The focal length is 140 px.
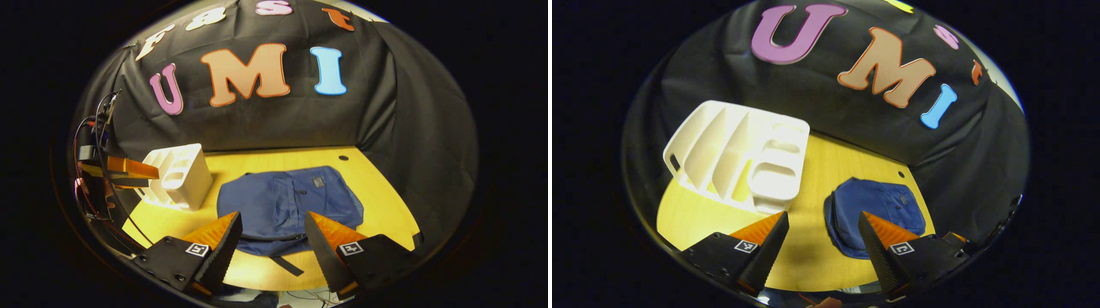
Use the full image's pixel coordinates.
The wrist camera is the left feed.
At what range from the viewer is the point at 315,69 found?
0.492 m

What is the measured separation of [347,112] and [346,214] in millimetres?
597

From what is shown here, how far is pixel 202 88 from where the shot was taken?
468 mm

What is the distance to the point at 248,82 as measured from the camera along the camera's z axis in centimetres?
49.1

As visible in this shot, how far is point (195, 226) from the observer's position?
13.10 inches

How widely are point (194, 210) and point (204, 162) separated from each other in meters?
0.203

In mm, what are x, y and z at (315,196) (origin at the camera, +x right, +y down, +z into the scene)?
(116, 124, 362)

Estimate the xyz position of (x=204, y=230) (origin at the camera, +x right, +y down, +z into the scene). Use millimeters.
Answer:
(-60, 70, 90)

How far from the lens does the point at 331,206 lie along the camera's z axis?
317 millimetres

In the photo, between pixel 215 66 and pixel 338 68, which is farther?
pixel 338 68

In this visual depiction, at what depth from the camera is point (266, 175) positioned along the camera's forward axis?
1.445 ft

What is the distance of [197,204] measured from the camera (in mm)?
391

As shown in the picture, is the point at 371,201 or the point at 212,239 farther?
the point at 371,201

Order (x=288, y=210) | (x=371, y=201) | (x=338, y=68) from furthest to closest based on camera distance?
1. (x=338, y=68)
2. (x=371, y=201)
3. (x=288, y=210)

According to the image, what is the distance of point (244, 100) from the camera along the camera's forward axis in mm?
544

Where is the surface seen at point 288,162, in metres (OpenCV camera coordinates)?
(0.066, 0.021, 0.640)

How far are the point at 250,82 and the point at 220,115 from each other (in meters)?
0.215

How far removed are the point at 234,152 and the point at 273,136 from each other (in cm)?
23.7

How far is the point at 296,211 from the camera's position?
0.308m

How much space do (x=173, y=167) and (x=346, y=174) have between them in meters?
0.663

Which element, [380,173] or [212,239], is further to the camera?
[380,173]

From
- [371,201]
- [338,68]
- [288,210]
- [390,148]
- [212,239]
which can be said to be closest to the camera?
[212,239]

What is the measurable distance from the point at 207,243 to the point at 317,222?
0.313 ft
